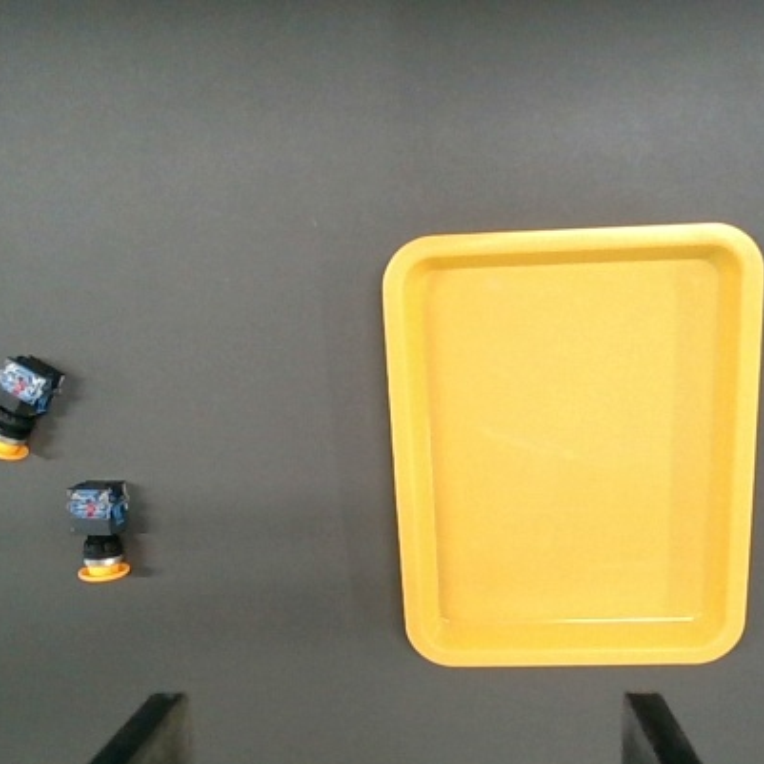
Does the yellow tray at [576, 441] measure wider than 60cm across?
No
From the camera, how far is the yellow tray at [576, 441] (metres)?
0.569m
